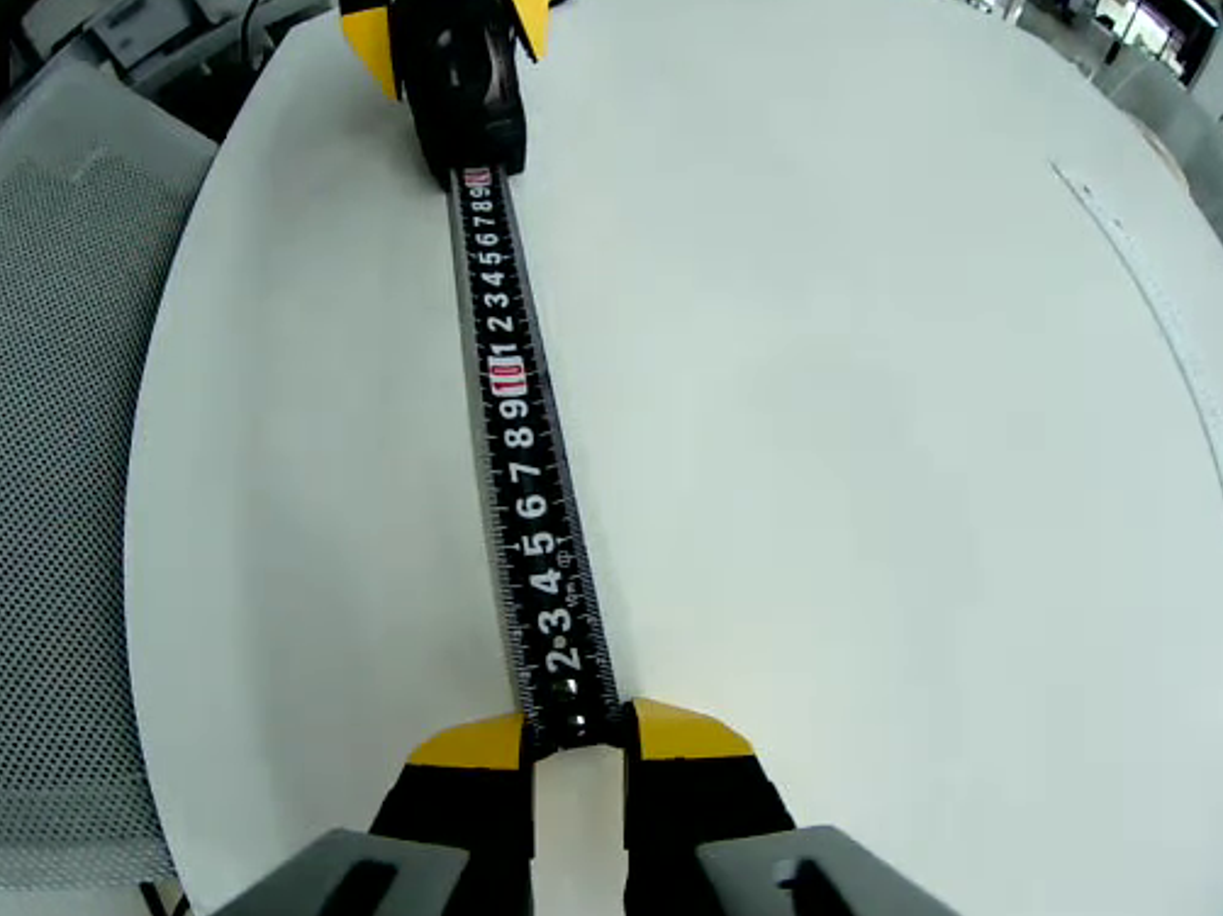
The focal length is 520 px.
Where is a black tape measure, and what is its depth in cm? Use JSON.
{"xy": [554, 627], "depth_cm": 12.1}
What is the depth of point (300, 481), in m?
0.152
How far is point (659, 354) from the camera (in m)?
0.159
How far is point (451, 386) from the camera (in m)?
0.160
